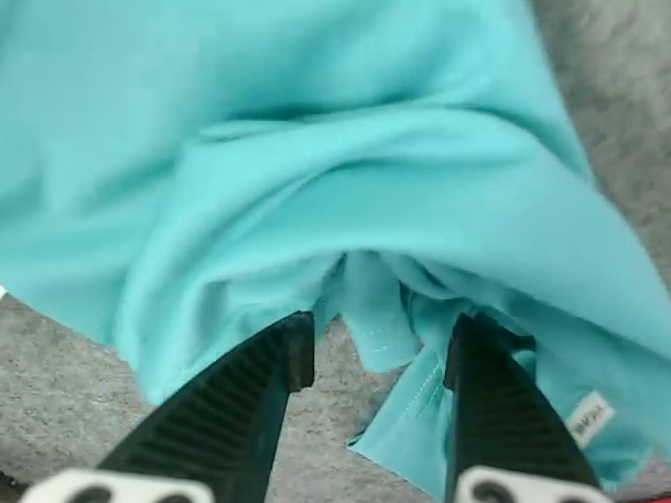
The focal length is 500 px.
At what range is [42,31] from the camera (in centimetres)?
13.2

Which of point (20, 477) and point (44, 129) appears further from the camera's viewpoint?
point (20, 477)

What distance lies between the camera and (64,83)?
0.455 feet

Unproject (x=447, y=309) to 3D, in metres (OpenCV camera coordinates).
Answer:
(0.033, 0.017, 0.147)

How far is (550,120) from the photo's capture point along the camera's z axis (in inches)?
4.60

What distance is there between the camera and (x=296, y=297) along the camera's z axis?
0.150 metres

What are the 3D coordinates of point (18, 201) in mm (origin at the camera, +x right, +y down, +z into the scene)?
(-101, -16, 161)

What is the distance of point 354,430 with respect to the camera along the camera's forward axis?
8.80 inches

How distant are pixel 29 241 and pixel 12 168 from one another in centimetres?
2.7

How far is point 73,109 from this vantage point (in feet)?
0.466

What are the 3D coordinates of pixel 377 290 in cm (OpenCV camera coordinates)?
(1.3, 1.2, 15.2)

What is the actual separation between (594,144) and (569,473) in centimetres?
10.4

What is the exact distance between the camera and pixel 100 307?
17.6cm

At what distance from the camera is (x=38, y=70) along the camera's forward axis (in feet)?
0.452

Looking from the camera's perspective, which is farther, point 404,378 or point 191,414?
point 404,378

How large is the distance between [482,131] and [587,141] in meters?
0.055

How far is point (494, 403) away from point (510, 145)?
0.056 metres

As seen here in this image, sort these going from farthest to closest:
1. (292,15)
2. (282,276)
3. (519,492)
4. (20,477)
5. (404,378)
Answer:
(20,477)
(404,378)
(282,276)
(292,15)
(519,492)

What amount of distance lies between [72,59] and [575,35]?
13.5cm

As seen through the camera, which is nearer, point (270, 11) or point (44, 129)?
point (270, 11)

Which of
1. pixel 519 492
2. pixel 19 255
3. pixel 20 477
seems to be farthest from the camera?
pixel 20 477

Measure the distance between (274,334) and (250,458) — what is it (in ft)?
0.126

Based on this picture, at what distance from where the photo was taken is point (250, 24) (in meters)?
0.123
